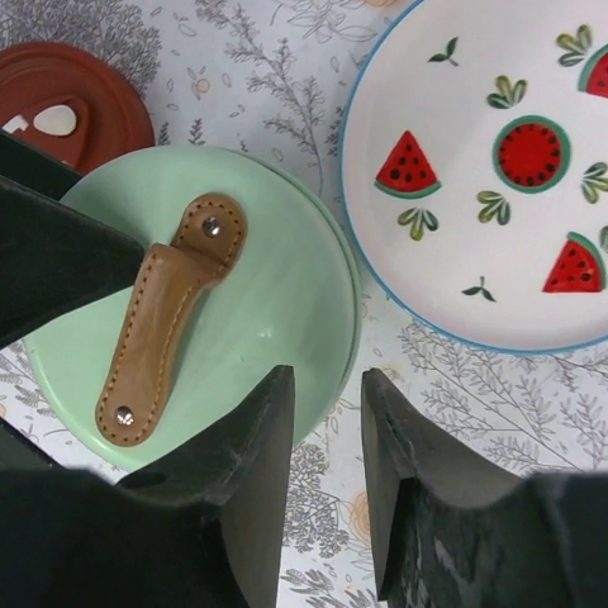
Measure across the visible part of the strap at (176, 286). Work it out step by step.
Actual span ~ 8.2 cm
Edge pixels: (104, 436), (221, 194)
Span in pixels = sqrt((221 - 104)**2 + (436 - 194)**2) = 269 px
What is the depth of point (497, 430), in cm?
32.3
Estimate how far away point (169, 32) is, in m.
0.31
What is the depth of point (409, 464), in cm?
8.0
